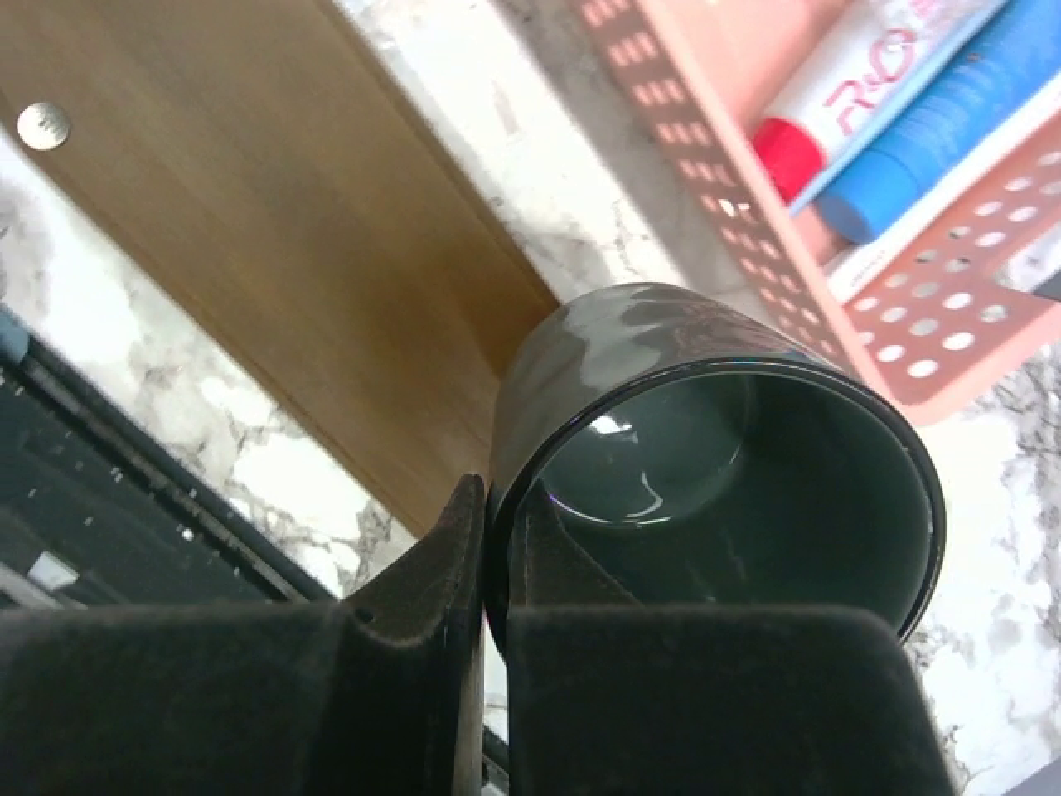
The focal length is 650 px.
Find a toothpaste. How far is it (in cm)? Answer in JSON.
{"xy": [846, 92], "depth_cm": 21.7}
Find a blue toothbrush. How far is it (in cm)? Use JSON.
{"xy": [945, 125], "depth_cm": 23.3}
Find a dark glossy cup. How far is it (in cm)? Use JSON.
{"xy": [730, 448], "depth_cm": 19.8}
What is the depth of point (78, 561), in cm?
26.4
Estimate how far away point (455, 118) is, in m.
0.23
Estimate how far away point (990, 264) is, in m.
0.23
